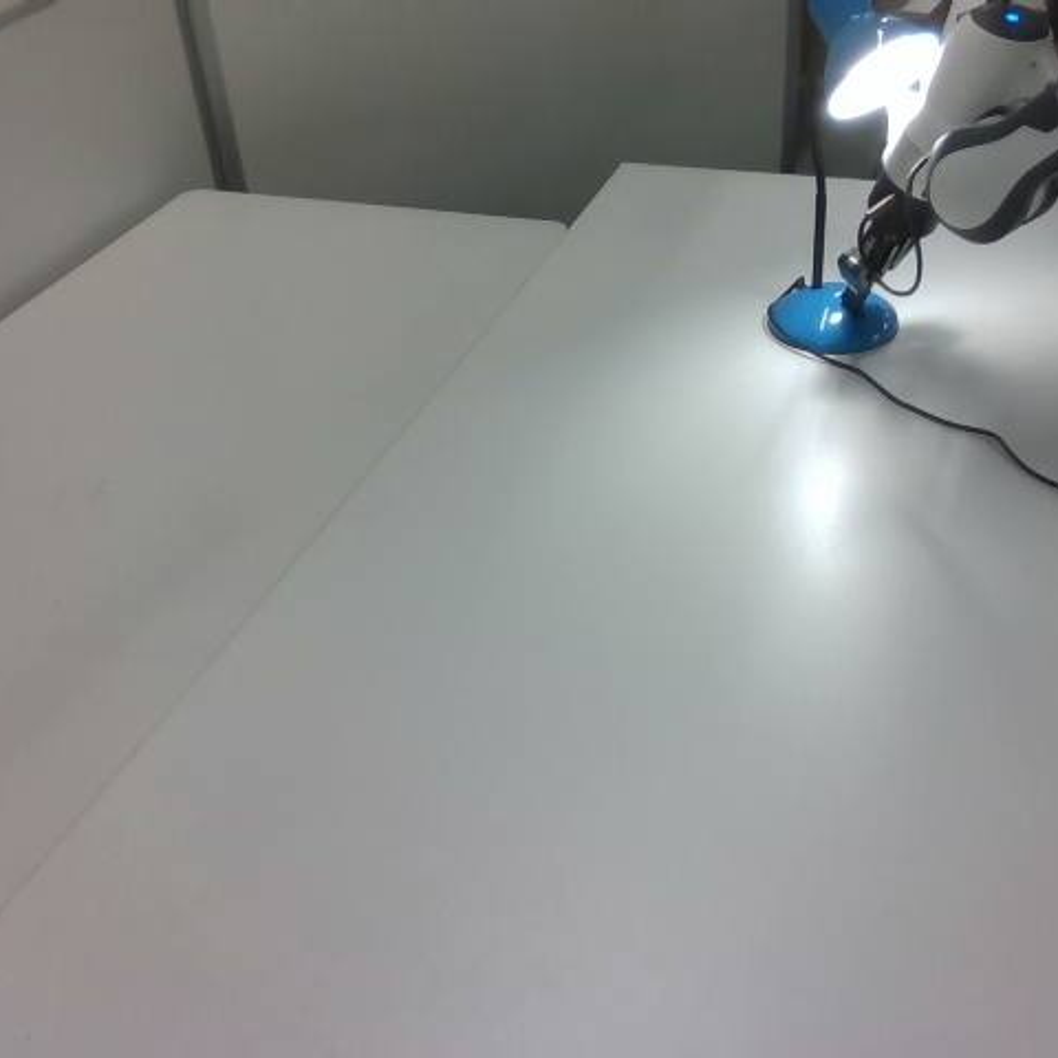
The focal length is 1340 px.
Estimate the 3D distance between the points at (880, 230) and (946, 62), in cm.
18.8
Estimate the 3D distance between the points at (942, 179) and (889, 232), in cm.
18.9
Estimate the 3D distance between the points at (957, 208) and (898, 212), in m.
0.174
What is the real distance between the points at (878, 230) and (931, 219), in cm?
5.2
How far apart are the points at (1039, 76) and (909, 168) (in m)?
0.146
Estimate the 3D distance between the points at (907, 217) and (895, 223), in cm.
1.4
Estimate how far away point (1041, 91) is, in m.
1.163
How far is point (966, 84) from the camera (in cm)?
118.4
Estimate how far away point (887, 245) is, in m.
1.364
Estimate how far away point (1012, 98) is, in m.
1.182
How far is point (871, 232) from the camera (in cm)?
134.8
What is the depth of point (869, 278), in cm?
140.9
